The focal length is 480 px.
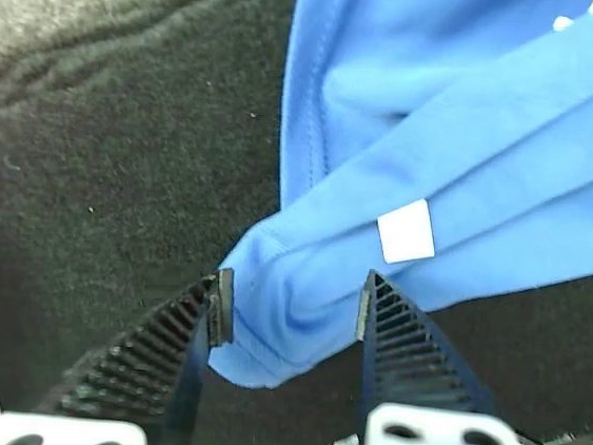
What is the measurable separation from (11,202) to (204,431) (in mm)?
135

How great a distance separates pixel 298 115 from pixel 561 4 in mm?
85

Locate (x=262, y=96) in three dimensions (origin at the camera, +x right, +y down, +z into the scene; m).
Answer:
(-0.010, -0.039, 0.147)

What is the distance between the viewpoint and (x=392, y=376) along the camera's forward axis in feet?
0.30

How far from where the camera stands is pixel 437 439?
0.245 ft

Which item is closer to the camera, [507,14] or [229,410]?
[507,14]

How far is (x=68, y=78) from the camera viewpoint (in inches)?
5.38

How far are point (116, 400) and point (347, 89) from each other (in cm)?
10.3

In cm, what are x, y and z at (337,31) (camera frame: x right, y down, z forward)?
(1.2, -5.6, 14.0)

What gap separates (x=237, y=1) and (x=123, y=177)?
0.217 ft

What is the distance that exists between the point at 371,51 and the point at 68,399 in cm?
11.9

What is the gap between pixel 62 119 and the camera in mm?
142

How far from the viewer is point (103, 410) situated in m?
0.08

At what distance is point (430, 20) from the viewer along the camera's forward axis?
0.14 meters

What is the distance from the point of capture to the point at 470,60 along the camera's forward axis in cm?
14.6

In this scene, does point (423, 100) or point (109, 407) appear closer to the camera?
point (109, 407)

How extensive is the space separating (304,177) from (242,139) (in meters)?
0.03

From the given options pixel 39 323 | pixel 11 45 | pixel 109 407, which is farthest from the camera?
pixel 39 323

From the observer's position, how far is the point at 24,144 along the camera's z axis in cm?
14.5

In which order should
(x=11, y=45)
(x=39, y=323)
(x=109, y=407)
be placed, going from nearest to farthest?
(x=109, y=407)
(x=11, y=45)
(x=39, y=323)

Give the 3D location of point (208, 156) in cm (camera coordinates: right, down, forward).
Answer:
(-2.9, -2.2, 15.5)

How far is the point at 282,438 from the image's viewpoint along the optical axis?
232 mm
